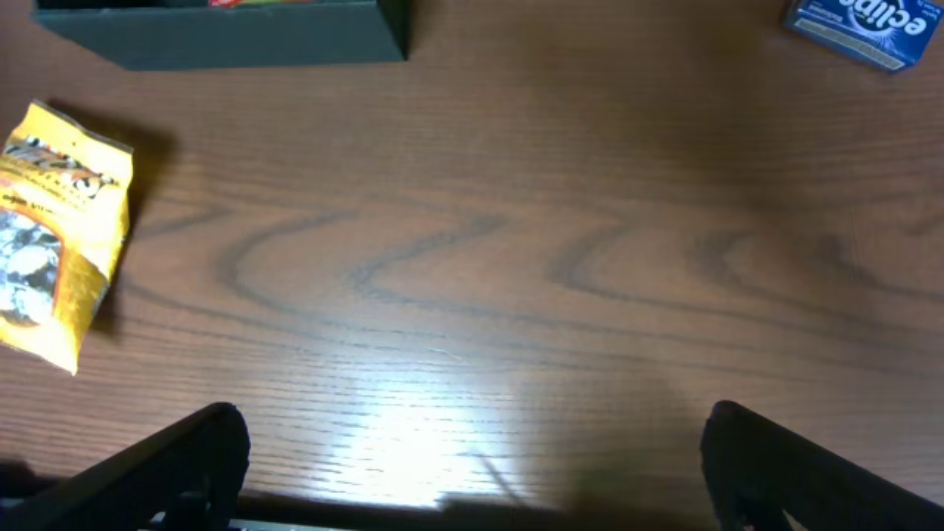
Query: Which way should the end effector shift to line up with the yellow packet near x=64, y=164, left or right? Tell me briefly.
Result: Confirmed: left.
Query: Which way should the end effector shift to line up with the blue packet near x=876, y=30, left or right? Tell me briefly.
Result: Confirmed: right.
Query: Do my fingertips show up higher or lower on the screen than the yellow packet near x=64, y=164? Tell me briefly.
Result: In the picture, the fingertips appear lower than the yellow packet near x=64, y=164.
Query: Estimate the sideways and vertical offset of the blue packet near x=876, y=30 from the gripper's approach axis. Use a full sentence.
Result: The gripper should go 24.3 cm to the right and 8.0 cm up.
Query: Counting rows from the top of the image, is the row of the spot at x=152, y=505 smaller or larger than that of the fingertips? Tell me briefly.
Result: The row number is larger for the spot at x=152, y=505.
